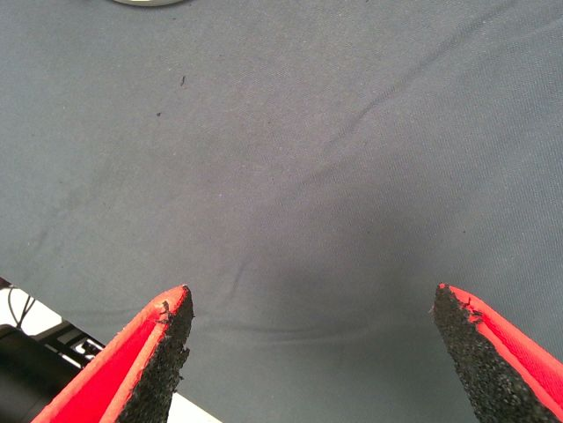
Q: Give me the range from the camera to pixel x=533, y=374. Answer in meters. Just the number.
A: 0.065
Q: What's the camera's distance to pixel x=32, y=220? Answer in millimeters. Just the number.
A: 211
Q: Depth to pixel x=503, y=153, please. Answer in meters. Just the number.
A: 0.171
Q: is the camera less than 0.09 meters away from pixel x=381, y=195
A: no
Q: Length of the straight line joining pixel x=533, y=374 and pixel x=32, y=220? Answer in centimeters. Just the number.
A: 25.4
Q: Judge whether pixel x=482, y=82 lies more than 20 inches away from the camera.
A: no
